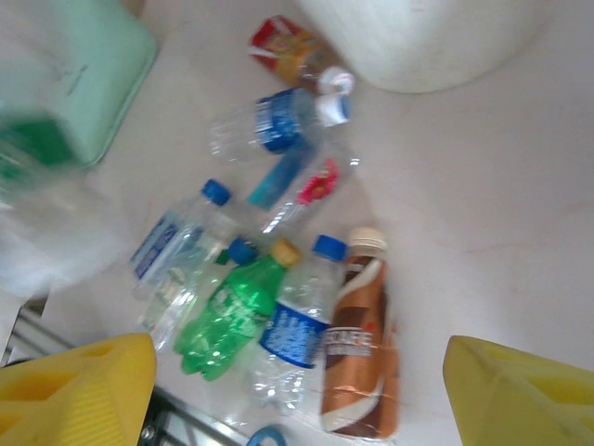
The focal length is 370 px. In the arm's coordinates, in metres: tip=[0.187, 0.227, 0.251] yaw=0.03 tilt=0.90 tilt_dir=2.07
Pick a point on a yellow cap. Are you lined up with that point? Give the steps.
Yellow cap: at (285, 255)
Spot straight below the gripper: (445, 344)
Gap right in the picture ≈ -0.127 m
Gap up in the picture ≈ 0.078 m
Picture right, in the arm's axes = (cos(yaw), sin(yaw)) = (cos(0.03), sin(0.03)) = (1.000, 0.030)
Picture up, in the arm's axes = (-sin(yaw), cos(yaw)) = (-0.030, 1.000)
Move = gap right * picture right + gap up * picture up = -0.127 * (1.000, 0.030) + 0.078 * (-0.030, 1.000) = (-0.129, 0.074) m
Target = tip + move = (0.187, 0.227) + (-0.129, 0.074) = (0.058, 0.301) m
Distance to move = sqrt((-0.129)^2 + 0.074^2) = 0.149 m
Lined up (within 0.02 m)? 0.149 >= 0.02, so no
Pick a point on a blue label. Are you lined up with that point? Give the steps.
Blue label: at (291, 336)
Spot straight below the gripper: (445, 344)
Gap right in the picture ≈ -0.111 m
Gap up in the picture ≈ 0.004 m
Picture right, in the arm's axes = (cos(yaw), sin(yaw)) = (cos(0.03), sin(0.03)) = (1.000, 0.030)
Picture up, in the arm's axes = (-sin(yaw), cos(yaw)) = (-0.030, 1.000)
Move = gap right * picture right + gap up * picture up = -0.111 * (1.000, 0.030) + 0.004 * (-0.030, 1.000) = (-0.111, 0.001) m
Target = tip + move = (0.187, 0.227) + (-0.111, 0.001) = (0.076, 0.228) m
Distance to move = sqrt((-0.111)^2 + 0.001^2) = 0.111 m
Lined up (within 0.02 m)? 0.111 >= 0.02, so no
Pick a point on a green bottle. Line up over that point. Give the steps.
Green bottle: at (239, 306)
Spot straight below the gripper: (445, 344)
Gap right in the picture ≈ -0.165 m
Gap up in the picture ≈ 0.031 m
Picture right, in the arm's axes = (cos(yaw), sin(yaw)) = (cos(0.03), sin(0.03)) = (1.000, 0.030)
Picture up, in the arm's axes = (-sin(yaw), cos(yaw)) = (-0.030, 1.000)
Move = gap right * picture right + gap up * picture up = -0.165 * (1.000, 0.030) + 0.031 * (-0.030, 1.000) = (-0.166, 0.026) m
Target = tip + move = (0.187, 0.227) + (-0.166, 0.026) = (0.021, 0.253) m
Distance to move = sqrt((-0.166)^2 + 0.026^2) = 0.168 m
Already lined up (within 0.02 m)? 0.168 >= 0.02, so no
